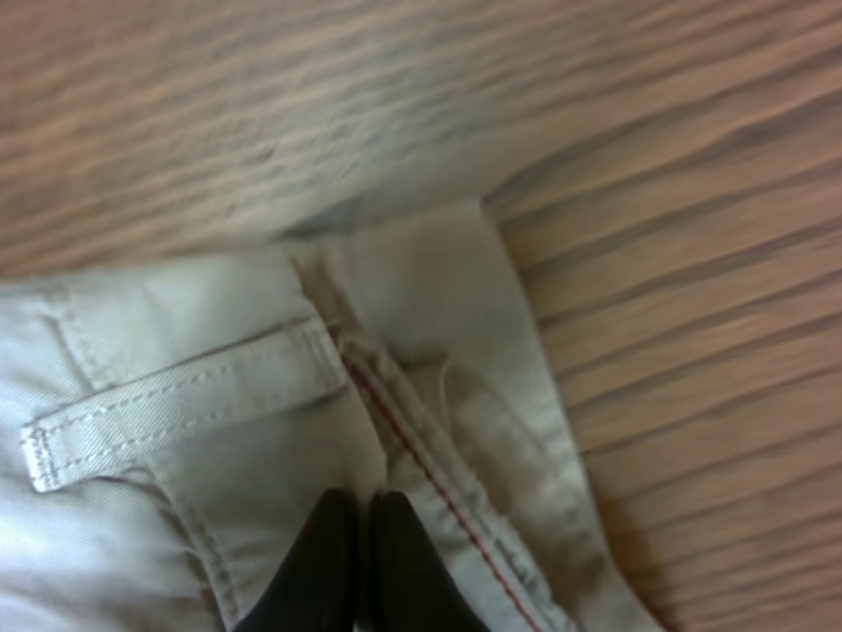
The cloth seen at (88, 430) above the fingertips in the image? Yes.
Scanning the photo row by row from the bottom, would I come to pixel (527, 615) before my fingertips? Yes.
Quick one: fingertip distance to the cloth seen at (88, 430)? Measured at the fingertips, my distance to the cloth seen at (88, 430) is 6.4 centimeters.
